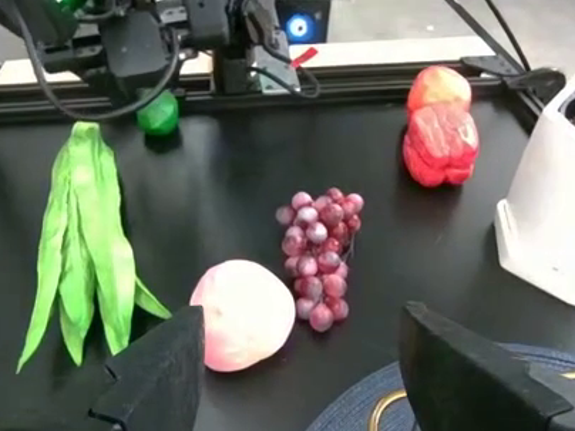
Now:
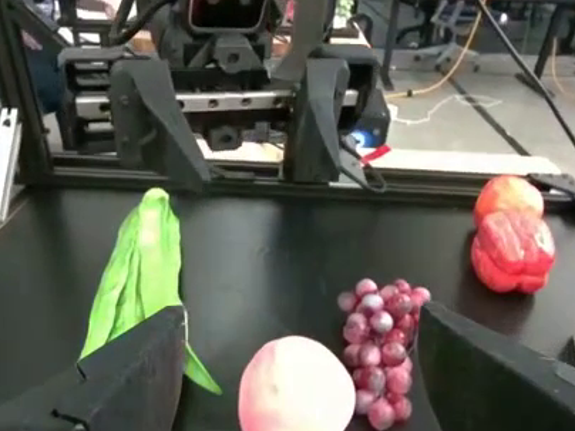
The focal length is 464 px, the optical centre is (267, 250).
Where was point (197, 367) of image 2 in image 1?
[147, 298]
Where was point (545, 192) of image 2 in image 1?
[476, 77]
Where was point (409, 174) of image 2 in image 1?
[342, 71]
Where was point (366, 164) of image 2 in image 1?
[297, 67]
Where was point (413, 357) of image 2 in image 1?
[349, 262]
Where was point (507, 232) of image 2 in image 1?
[433, 128]
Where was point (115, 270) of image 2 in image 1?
[55, 214]
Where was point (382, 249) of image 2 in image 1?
[319, 155]
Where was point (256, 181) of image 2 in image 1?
[188, 97]
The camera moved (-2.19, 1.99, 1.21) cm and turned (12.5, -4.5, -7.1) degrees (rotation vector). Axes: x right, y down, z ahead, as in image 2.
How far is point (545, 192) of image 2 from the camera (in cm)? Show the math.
Same point in image 1: (476, 77)
Lens distortion: small
Without the rotation = (476, 77) rotated by (-12.5, 4.5, 7.1) degrees = (523, 209)
Disparity in x = 523 - 545 = -22 px
Pixels from centre = 523 - 267 = 256 px
Depth = (focal length * move right - pixels from centre * move ahead) / disparity = (464 * (-2.19) - 256 * 1.21) / (-22) = (-1016.16 - 309.76) / (-22) = -1325.92 / (-22) = 60.3 cm
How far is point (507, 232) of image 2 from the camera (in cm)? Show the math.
Same point in image 1: (433, 128)
Lens distortion: small
Without the rotation = (433, 128) rotated by (-12.5, 4.5, 7.1) degrees = (478, 253)
Disparity in x = 478 - 507 = -29 px
Pixels from centre = 478 - 267 = 211 px
Depth = (focal length * move right - pixels from centre * move ahead) / disparity = (464 * (-2.19) - 211 * 1.21) / (-29) = (-1016.16 - 255.31) / (-29) = -1271.47 / (-29) = 43.8 cm
